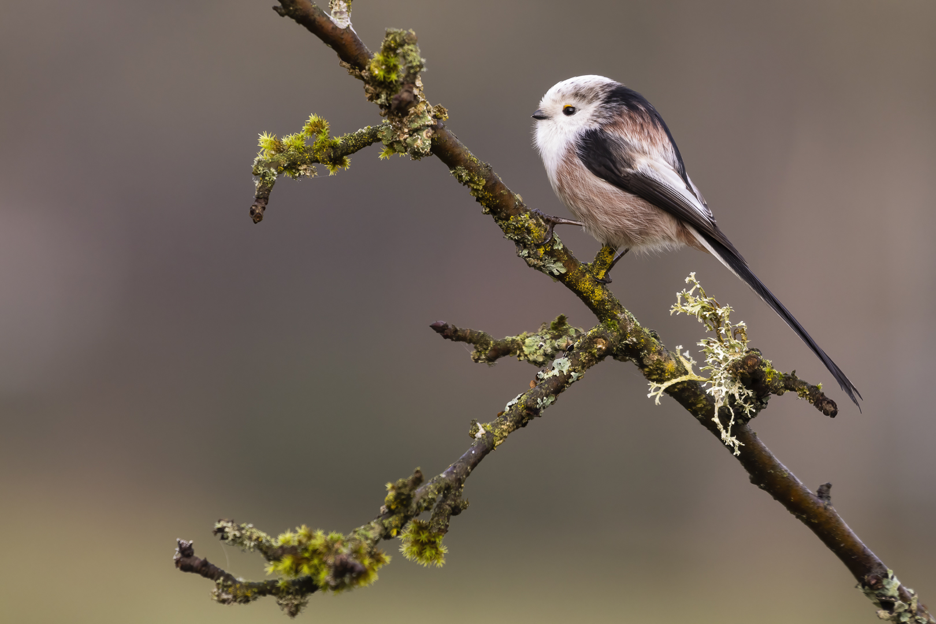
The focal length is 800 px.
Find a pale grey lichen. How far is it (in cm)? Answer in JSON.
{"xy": [714, 358], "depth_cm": 21.9}
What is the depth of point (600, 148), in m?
0.282
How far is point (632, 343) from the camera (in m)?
0.225
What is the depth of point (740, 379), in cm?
21.6
